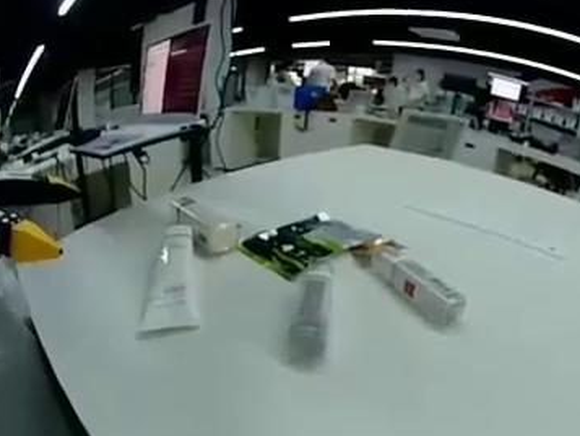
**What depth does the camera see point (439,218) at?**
55.0 centimeters

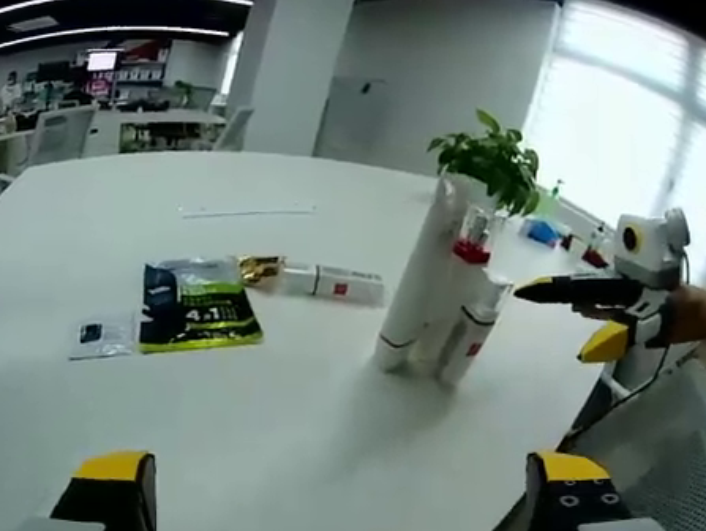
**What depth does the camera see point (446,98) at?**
270.3 centimeters

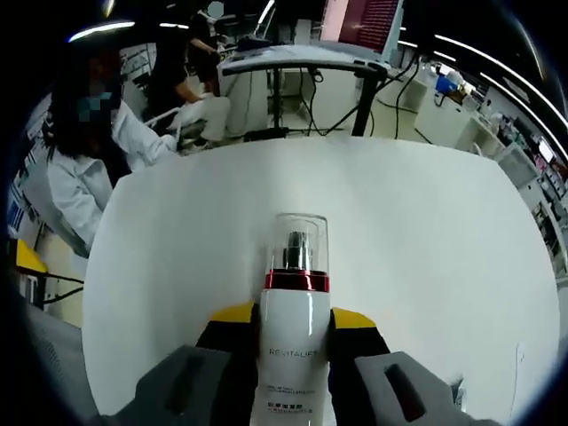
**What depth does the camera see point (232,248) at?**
16.3 centimeters

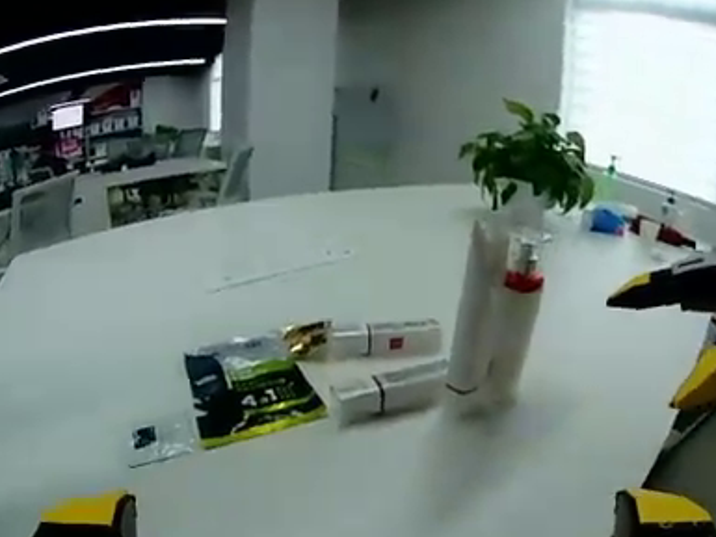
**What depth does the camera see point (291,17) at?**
268.7 centimeters

